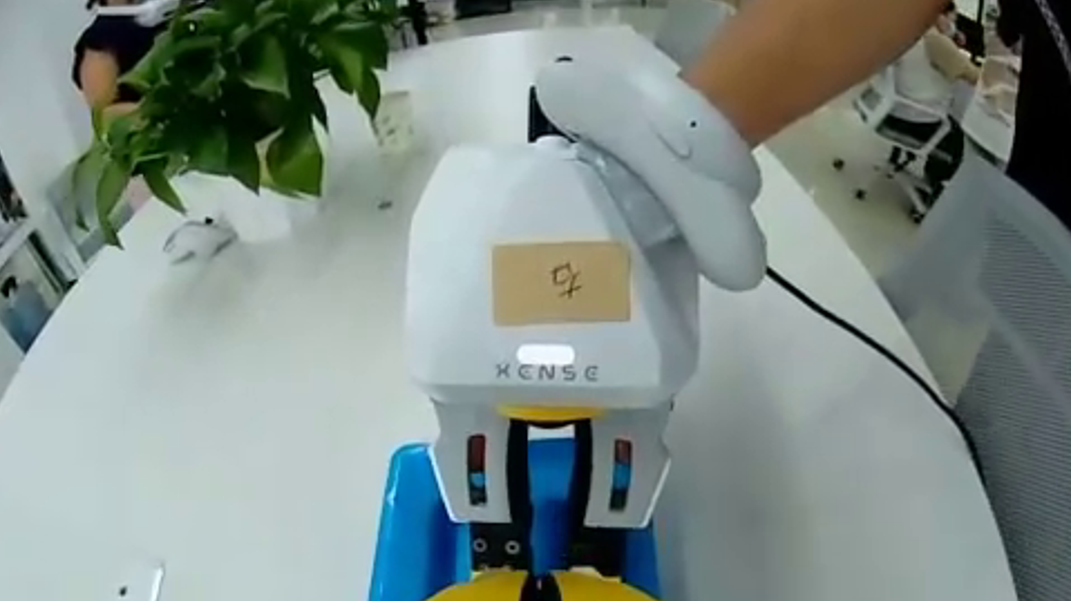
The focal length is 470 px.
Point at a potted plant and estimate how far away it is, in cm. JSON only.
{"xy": [226, 79], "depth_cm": 27.6}
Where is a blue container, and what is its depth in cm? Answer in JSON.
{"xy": [421, 557], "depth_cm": 22.1}
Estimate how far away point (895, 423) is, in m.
0.254
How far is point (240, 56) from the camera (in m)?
0.278
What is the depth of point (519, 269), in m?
0.089
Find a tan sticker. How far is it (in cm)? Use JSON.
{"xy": [544, 280], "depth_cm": 8.8}
